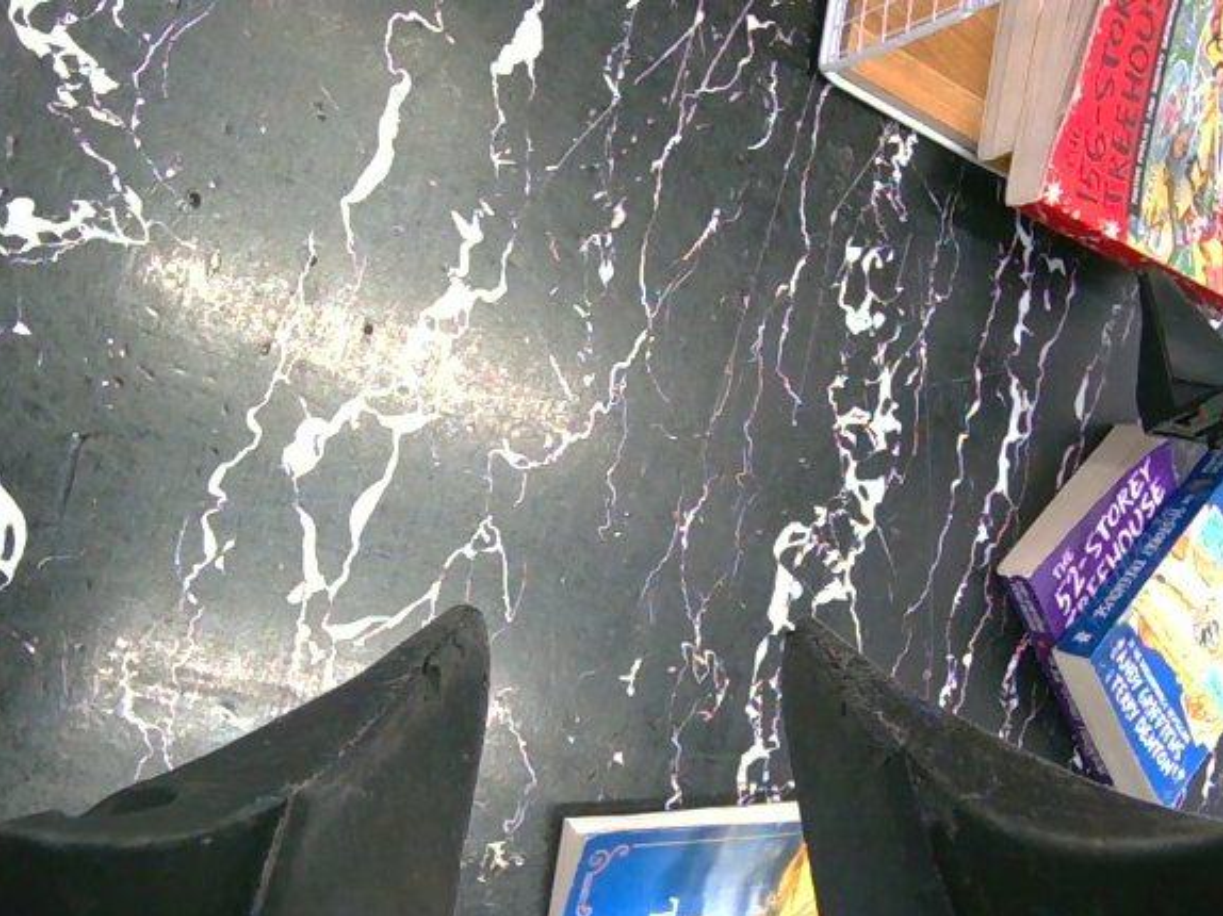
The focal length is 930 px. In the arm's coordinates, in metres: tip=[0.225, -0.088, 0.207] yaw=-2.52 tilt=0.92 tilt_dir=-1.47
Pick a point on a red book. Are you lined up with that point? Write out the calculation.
Red book: at (1162, 182)
Spot straight below the gripper: (328, 515)
Error right in the image: about 0.389 m
Error up in the image: about 0.150 m
Image right, in the arm's axes = (cos(yaw), sin(yaw)) = (cos(-2.52), sin(-2.52)) = (-0.813, -0.582)
Image up, in the arm's axes = (-sin(yaw), cos(yaw)) = (0.582, -0.813)
Move = error right * image right + error up * image up = 0.389 * (-0.813, -0.582) + 0.150 * (0.582, -0.813) = (-0.229, -0.348) m
Target = tip + move = (0.225, -0.088) + (-0.229, -0.348) = (-0.004, -0.436) m
Distance to move = sqrt((-0.229)^2 + (-0.348)^2) = 0.417 m
Lined up (within 0.02 m)? 0.417 >= 0.02, so no
